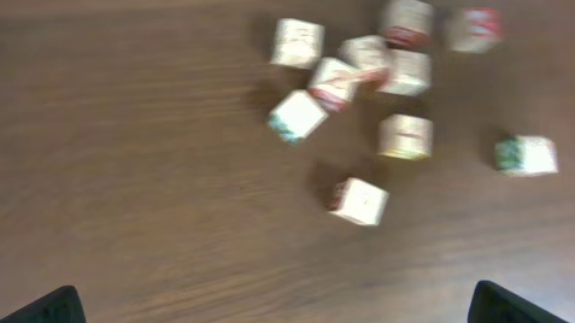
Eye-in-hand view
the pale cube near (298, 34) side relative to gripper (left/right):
right
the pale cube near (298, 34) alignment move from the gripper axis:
1.6 cm right; 2.8 cm up
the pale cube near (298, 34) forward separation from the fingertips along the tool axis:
27.4 cm
